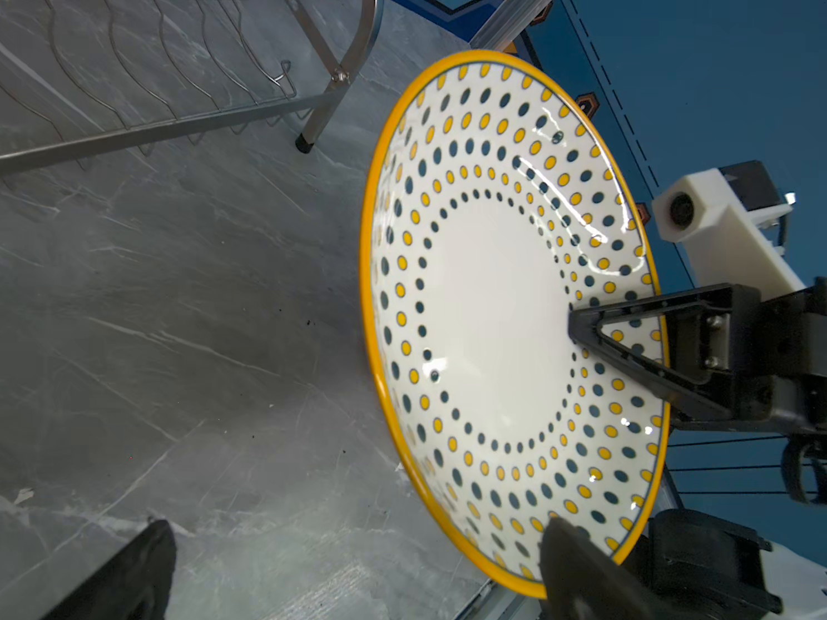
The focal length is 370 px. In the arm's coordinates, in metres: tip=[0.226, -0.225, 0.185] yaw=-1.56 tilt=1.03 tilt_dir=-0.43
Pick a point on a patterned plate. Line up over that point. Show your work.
Patterned plate: at (505, 234)
Where the gripper would land: (187, 523)
Offset right in the image ~ 0.091 m
Offset up in the image ~ 0.126 m
Image right, in the arm's axes = (cos(yaw), sin(yaw)) = (cos(-1.56), sin(-1.56)) = (0.011, -1.000)
Image up, in the arm's axes = (-sin(yaw), cos(yaw)) = (1.000, 0.011)
Move = offset right * image right + offset up * image up = 0.091 * (0.011, -1.000) + 0.126 * (1.000, 0.011) = (0.127, -0.090) m
Target = tip + move = (0.226, -0.225) + (0.127, -0.090) = (0.353, -0.315) m
Distance to move = sqrt(0.127**2 + (-0.090)**2) = 0.156 m
Lined up to begin with (within 0.02 m)? 0.156 >= 0.02, so no
